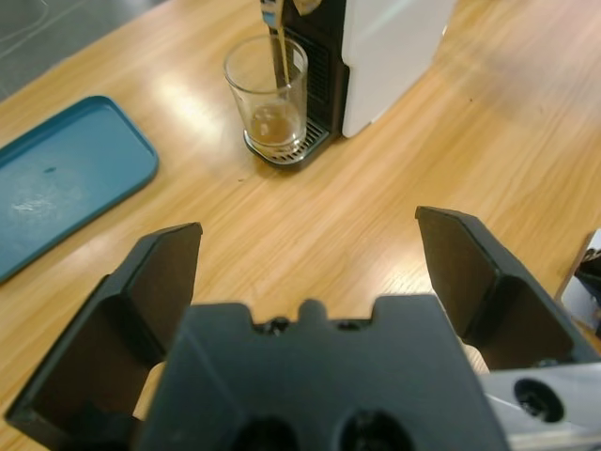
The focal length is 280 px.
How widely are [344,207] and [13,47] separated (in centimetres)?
253.0

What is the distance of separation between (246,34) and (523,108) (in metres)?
0.407

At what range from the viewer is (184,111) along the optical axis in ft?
1.198

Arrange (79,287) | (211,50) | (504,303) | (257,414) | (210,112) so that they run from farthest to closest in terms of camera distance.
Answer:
(211,50) > (210,112) > (79,287) > (504,303) > (257,414)

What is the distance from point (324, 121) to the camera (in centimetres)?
31.3

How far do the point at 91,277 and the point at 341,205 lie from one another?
10.67 inches

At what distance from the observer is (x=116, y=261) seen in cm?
28.9

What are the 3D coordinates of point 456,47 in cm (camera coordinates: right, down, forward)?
(22.2, -29.0, 40.7)

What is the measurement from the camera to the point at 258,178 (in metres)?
0.326

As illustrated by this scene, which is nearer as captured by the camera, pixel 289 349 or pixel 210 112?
pixel 289 349

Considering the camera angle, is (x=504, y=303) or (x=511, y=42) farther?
(x=511, y=42)

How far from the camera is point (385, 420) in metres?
0.041

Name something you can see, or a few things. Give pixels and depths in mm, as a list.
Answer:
- tumbler [269, 95]: 231 mm

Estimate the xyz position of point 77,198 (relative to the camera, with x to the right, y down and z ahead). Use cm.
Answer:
(-26.1, -5.1, 31.5)

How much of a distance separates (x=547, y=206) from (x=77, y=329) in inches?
16.04

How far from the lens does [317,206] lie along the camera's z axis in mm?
312

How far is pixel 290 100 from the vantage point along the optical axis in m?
0.243

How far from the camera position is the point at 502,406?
45 mm
